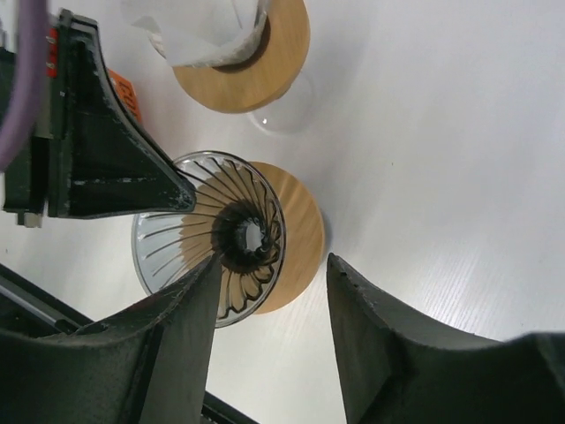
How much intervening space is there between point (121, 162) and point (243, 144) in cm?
23.9

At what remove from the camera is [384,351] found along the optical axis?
69mm

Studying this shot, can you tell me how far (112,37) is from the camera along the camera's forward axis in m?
0.48

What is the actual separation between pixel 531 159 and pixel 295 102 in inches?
10.03

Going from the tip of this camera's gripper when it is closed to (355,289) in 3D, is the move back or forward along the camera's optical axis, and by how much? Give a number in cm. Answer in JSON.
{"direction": "back", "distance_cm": 4.6}

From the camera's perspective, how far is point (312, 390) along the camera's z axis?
39.3cm

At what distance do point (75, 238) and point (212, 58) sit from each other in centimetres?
39.1

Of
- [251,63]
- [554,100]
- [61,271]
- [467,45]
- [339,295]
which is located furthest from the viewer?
[61,271]

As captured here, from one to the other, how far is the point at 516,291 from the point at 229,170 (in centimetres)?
31.1

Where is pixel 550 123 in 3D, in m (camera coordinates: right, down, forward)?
(0.265, -0.091, 0.338)

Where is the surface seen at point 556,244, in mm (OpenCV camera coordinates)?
(268, 29, 334)

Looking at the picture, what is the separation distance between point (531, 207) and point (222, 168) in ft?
1.02

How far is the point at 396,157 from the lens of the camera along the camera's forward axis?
37.7 centimetres

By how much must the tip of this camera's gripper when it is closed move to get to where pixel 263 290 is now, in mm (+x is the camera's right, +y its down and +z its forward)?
(-8, 24, 57)

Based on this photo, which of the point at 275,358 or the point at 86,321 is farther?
the point at 86,321

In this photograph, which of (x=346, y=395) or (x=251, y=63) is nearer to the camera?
(x=346, y=395)

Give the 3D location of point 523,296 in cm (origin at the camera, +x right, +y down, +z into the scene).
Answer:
(23.9, 8.1, 34.0)

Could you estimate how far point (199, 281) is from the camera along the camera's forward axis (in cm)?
10.8

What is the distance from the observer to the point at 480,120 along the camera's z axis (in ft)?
1.17

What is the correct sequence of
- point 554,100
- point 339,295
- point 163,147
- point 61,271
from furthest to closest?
point 61,271 → point 163,147 → point 554,100 → point 339,295

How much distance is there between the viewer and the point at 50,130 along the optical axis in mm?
160

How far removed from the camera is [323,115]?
0.40m

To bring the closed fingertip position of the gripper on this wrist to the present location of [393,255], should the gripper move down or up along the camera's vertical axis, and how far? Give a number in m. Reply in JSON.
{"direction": "down", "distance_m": 0.024}

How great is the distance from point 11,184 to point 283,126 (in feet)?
0.97

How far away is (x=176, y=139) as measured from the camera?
1.480 ft

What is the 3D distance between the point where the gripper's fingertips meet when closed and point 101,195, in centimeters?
11.8

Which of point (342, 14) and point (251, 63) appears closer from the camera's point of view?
point (251, 63)
